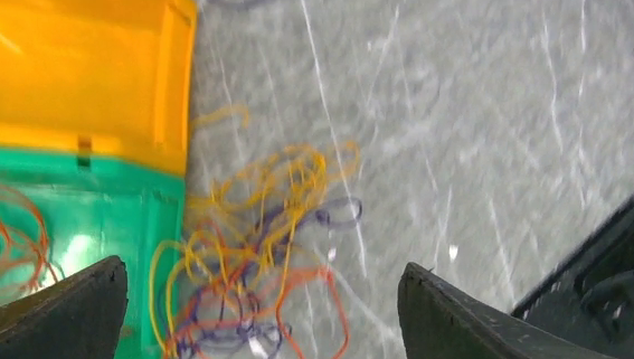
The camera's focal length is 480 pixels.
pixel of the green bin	(112, 220)
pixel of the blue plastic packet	Not found.
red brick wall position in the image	Red brick wall not found.
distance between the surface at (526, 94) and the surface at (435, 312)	39 cm.
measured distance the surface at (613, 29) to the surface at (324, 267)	38 cm.
